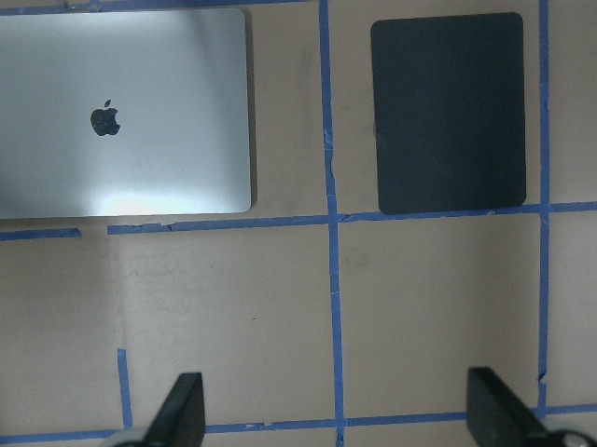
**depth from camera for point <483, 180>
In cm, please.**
48.1 cm

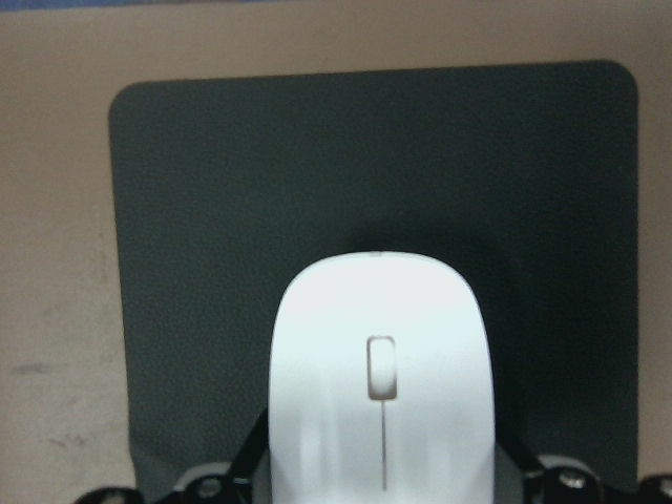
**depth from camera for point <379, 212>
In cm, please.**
15.5 cm

